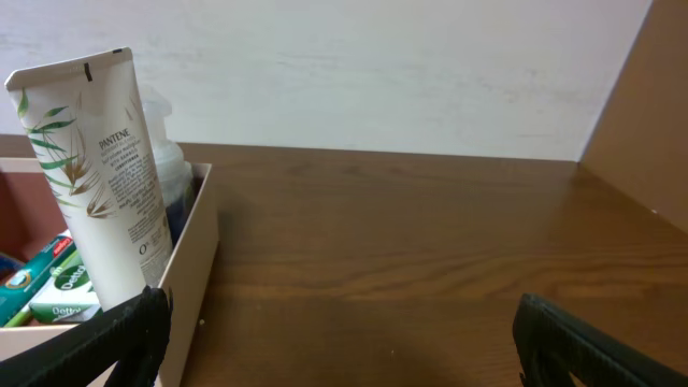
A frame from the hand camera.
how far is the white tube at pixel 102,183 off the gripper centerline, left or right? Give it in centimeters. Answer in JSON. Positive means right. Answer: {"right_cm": -12.0}
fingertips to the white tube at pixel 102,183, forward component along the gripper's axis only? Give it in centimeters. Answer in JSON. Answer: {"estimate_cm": 8.7}
